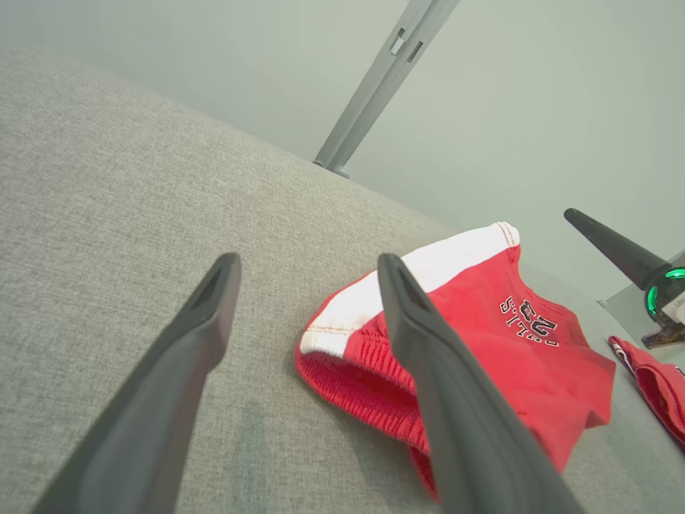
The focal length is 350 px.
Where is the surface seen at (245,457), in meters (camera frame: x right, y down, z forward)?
(-0.038, 0.080, 0.135)

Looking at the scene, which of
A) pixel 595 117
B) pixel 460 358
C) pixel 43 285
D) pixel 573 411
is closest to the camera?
pixel 460 358

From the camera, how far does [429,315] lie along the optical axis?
86 millimetres

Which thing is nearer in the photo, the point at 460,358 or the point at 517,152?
the point at 460,358

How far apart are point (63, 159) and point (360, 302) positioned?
18.4 cm

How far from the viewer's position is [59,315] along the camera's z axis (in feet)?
0.41

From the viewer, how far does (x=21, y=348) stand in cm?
11.2

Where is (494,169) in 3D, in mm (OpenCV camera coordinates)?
(320, -187, 774)

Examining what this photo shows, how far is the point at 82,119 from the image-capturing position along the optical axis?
20.4cm

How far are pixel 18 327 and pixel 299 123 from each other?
587 mm

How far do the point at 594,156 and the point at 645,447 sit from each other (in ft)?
2.11

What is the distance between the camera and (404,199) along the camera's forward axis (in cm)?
79.9

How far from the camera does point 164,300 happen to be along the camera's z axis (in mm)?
156

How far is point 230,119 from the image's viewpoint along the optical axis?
0.61 meters

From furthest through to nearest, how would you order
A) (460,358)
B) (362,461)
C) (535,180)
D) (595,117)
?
(535,180)
(595,117)
(362,461)
(460,358)

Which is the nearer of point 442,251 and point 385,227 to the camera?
point 442,251

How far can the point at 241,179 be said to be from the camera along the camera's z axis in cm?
25.8

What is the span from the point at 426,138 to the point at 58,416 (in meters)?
0.71

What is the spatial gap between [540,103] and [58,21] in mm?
840

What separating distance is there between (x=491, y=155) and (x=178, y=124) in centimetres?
66.0

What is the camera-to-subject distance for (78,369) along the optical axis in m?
0.12

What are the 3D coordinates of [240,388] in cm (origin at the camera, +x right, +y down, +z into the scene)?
(-4.5, 5.8, 15.1)

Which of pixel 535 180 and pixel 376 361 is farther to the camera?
pixel 535 180
